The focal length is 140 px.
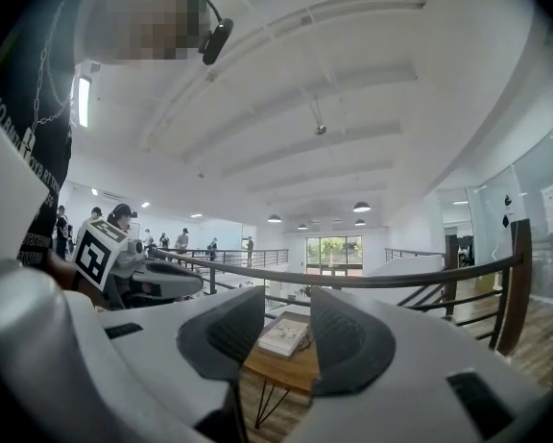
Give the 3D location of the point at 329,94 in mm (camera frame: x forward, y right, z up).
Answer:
(1828, 864, 2108)

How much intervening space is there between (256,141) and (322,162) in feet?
7.051

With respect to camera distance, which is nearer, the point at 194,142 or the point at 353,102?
the point at 353,102

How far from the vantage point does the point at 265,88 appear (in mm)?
1985

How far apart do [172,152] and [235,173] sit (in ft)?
7.141

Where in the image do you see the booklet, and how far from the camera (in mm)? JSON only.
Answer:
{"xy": [284, 334], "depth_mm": 677}

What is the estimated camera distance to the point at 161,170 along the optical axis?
411.9 cm

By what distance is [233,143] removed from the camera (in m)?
3.577

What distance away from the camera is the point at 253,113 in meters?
2.539

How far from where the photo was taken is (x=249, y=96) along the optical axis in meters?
2.138

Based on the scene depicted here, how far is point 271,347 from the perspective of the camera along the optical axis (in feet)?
1.933

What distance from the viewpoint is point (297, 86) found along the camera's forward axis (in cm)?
192.3

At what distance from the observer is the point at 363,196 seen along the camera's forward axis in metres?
5.786

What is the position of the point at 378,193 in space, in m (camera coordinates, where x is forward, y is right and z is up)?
(5.301, 4.365, 1.171)

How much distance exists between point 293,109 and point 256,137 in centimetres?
142.2

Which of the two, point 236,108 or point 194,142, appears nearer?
point 236,108

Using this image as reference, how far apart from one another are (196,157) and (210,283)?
3.623m

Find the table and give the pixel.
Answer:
(286, 372)

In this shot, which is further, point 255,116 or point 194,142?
point 194,142
